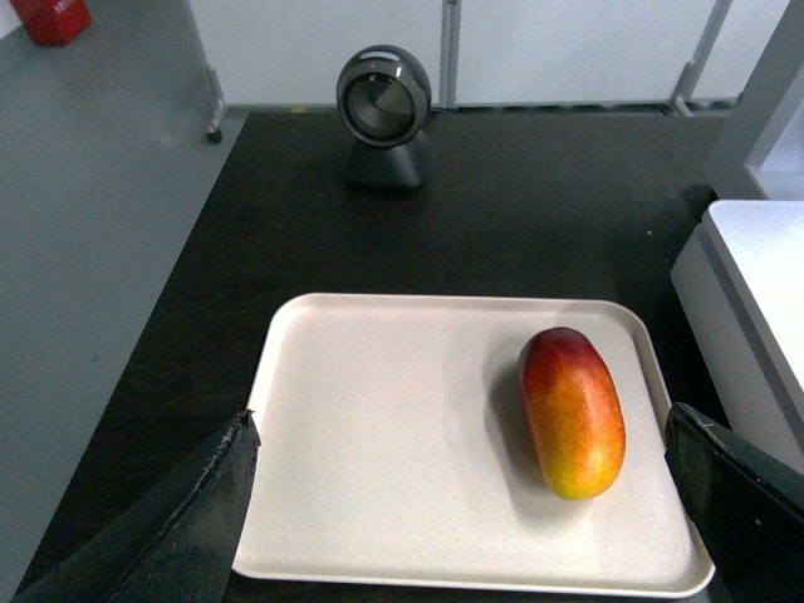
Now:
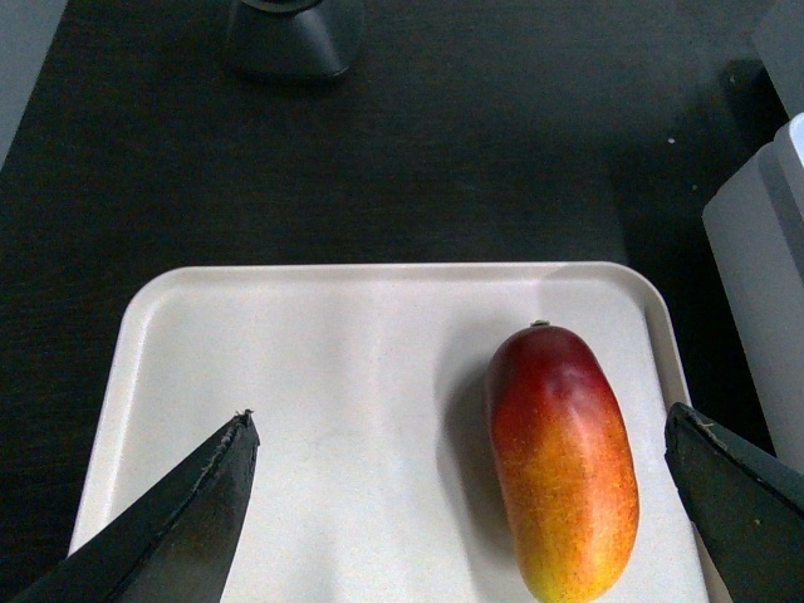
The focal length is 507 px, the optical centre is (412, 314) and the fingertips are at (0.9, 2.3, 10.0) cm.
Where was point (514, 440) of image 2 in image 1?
[538, 385]
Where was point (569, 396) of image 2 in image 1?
[575, 358]
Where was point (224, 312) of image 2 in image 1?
[337, 322]
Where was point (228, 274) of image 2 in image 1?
[341, 298]
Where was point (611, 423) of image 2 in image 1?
[602, 376]
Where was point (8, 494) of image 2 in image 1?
[182, 427]
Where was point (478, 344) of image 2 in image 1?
[513, 351]
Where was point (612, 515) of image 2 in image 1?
[605, 427]
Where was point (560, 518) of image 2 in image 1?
[570, 429]
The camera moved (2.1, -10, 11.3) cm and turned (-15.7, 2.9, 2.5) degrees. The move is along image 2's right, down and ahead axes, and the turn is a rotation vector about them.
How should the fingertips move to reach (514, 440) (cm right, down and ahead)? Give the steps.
Same point in image 1: (538, 385)
Lens distortion: small
Without the rotation = (538, 385) rotated by (15.7, -2.9, -2.5) degrees = (511, 240)
Parallax in y = 240 − 440 = -200 px
Pixels from centre = 240 − 314 = -74 px
Depth = (focal length × move down − pixels from centre × move ahead) / parallax = (507 × (-10) − (-74) × 11.3) / (-200) = (-5070 − (-836.2)) / (-200) = -4233.8 / (-200) = 21.2 cm
Right of the camera = (x − centre x) × depth / focal length = (514 − 412) × 21.2 / 507 = 4.3 cm
Down from the camera = (y − centre y) × depth / focal length = (440 − 314) × 21.2 / 507 = 5.3 cm
From the fingertips = (right, down, depth) − fingertips = (4.3, 5.3, 21.2) − (0.9, 2.3, 10.0) = (3.4, 3.0, 11.2) cm
Between the fingers? no
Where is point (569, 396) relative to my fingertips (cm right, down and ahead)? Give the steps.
Same point in image 1: (575, 358)
Lens distortion: small
Without the rotation = (575, 358) rotated by (15.7, -2.9, -2.5) degrees = (548, 212)
Parallax in y = 212 − 396 = -184 px
Pixels from centre = 212 − 314 = -102 px
Depth = (focal length × move down − pixels from centre × move ahead) / parallax = (507 × (-10) − (-102) × 11.3) / (-184) = (-5070 − (-1152.6)) / (-184) = -3917.4 / (-184) = 21.3 cm
Right of the camera = (x − centre x) × depth / focal length = (569 − 412) × 21.3 / 507 = 6.6 cm
Down from the camera = (y − centre y) × depth / focal length = (396 − 314) × 21.3 / 507 = 3.4 cm
From the fingertips = (right, down, depth) − fingertips = (6.6, 3.4, 21.3) − (0.9, 2.3, 10.0) = (5.7, 1.1, 11.3) cm
Between the fingers? no
